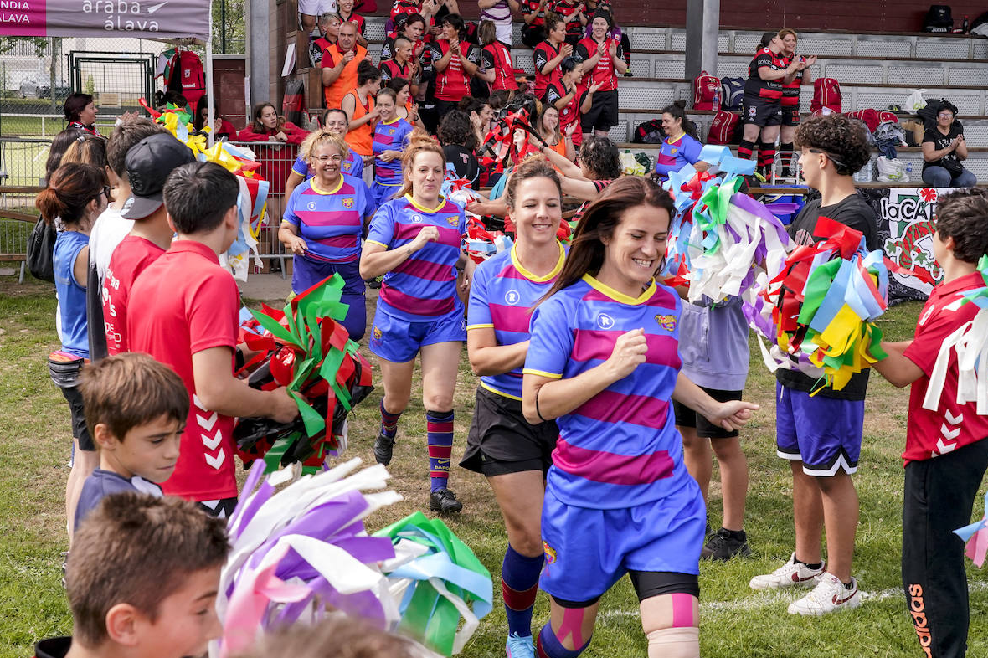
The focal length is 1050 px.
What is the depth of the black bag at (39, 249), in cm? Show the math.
Opposite edges: (42, 217), (39, 279)
Real size ≈ 26.8 cm
Size in the image = √((42 - 39)² + (279 - 217)²) = 62 px
Distance from the camera = focal length · real size / size in the image = 1050 · 26.8 / 62 = 453.9 cm
